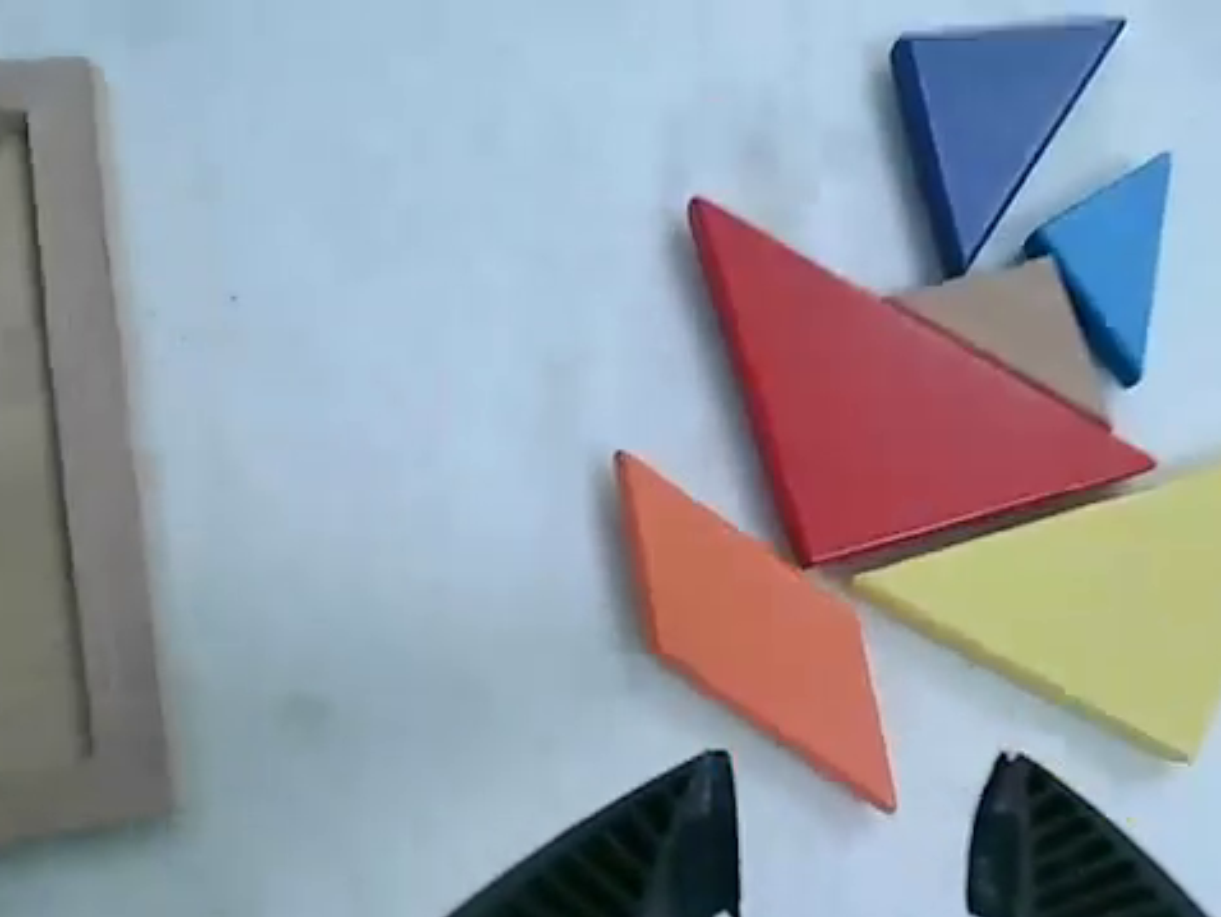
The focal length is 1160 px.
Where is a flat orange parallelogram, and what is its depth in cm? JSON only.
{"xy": [749, 621], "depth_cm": 20.8}
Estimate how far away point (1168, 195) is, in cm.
24.1
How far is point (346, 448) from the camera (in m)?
0.20
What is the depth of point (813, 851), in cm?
20.6
